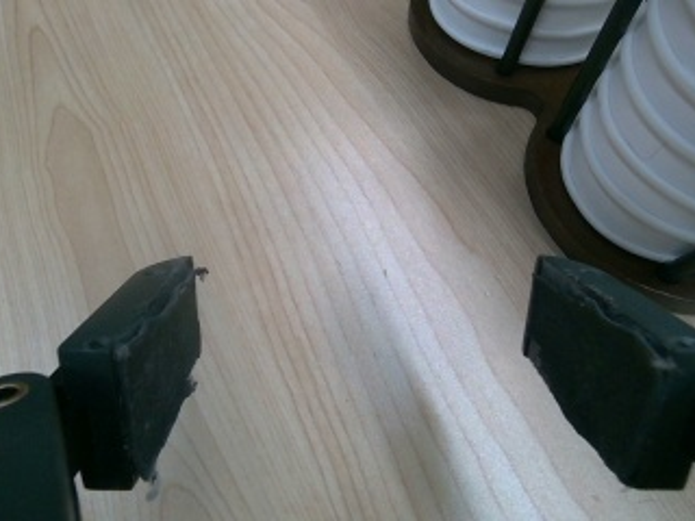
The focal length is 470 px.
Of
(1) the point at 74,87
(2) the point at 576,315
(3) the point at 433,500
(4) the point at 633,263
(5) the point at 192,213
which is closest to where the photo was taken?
(2) the point at 576,315

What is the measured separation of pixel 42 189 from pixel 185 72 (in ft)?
0.272

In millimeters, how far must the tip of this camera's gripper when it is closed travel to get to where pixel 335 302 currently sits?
60

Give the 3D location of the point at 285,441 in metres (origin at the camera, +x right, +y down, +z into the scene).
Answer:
(-0.020, 0.059, 0.152)

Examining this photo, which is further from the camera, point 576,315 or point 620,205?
point 620,205

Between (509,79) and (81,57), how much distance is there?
0.657 ft

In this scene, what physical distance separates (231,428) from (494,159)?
0.476 ft

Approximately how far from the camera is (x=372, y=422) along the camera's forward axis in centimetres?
15.4

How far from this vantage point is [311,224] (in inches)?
7.27

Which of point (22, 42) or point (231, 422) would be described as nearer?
point (231, 422)

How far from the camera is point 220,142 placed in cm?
20.1

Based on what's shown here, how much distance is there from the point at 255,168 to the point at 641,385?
0.525 ft

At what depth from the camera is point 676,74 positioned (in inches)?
4.80

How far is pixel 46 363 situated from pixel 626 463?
0.566 feet

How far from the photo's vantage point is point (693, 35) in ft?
0.383

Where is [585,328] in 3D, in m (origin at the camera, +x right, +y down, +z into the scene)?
(0.041, 0.012, 0.083)

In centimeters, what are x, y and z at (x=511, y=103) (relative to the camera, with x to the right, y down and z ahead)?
(7.0, -6.8, 20.6)

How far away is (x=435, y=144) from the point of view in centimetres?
20.1

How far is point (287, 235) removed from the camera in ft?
0.599

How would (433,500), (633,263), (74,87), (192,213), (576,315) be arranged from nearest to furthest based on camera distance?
(576,315), (433,500), (633,263), (192,213), (74,87)

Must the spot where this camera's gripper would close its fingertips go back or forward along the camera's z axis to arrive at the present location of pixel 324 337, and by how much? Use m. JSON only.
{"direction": "forward", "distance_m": 0.053}

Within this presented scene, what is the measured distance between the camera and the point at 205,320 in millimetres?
168

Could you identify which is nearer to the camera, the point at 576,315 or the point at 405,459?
the point at 576,315

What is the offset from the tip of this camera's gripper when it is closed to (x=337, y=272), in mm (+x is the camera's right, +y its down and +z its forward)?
(-7, -2, 64)

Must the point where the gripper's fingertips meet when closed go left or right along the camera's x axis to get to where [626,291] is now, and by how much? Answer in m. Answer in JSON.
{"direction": "right", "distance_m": 0.045}

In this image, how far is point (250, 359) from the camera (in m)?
0.163

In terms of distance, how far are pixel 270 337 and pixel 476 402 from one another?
0.073 m
